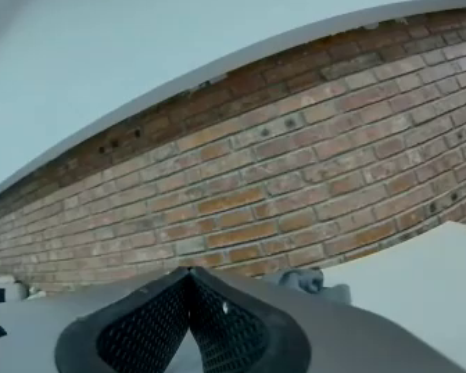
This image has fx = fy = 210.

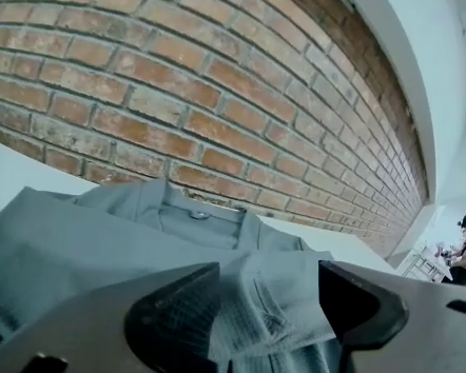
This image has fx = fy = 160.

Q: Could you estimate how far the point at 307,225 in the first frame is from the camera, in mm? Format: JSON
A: {"result_mm": 661}
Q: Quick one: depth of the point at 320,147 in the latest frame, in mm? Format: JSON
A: {"result_mm": 429}
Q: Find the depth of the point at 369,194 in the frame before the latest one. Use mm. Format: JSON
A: {"result_mm": 629}
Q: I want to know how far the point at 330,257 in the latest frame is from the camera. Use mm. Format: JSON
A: {"result_mm": 282}
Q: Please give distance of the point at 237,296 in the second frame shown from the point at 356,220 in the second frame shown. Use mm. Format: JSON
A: {"result_mm": 855}
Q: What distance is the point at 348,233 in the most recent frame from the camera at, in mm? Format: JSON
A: {"result_mm": 711}
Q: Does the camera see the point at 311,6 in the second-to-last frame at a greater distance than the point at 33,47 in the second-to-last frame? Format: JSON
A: {"result": false}
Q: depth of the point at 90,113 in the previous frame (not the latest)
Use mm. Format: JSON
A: {"result_mm": 617}
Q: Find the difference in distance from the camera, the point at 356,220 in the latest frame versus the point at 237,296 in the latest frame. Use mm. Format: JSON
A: {"result_mm": 535}
